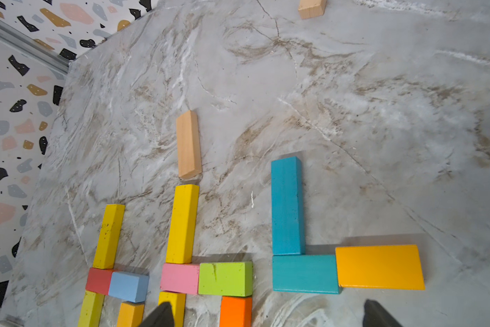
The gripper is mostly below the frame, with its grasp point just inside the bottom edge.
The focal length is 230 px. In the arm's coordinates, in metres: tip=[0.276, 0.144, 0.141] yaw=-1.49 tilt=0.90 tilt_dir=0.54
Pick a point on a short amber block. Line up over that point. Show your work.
Short amber block: at (379, 266)
Spot straight below the gripper: (338, 289)
Error right in the picture ≈ 0.032 m
Error up in the picture ≈ 0.016 m
Picture right, in the arm's axes = (cos(yaw), sin(yaw)) = (cos(-1.49), sin(-1.49)) = (0.081, -0.997)
Picture up, in the arm's axes = (-sin(yaw), cos(yaw)) = (0.997, 0.081)
Move = error right × picture right + error up × picture up = 0.032 × (0.081, -0.997) + 0.016 × (0.997, 0.081) = (0.019, -0.031) m
Target = tip + move = (0.276, 0.144) + (0.019, -0.031) = (0.295, 0.113) m
Distance to move = √(0.019² + (-0.031)²) = 0.036 m
Lined up already (within 0.02 m)? 0.036 ≥ 0.02, so no
